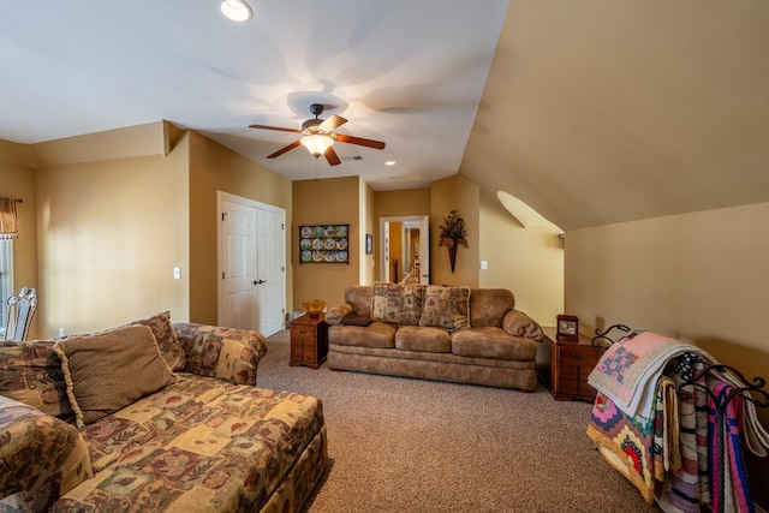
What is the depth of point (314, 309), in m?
3.355
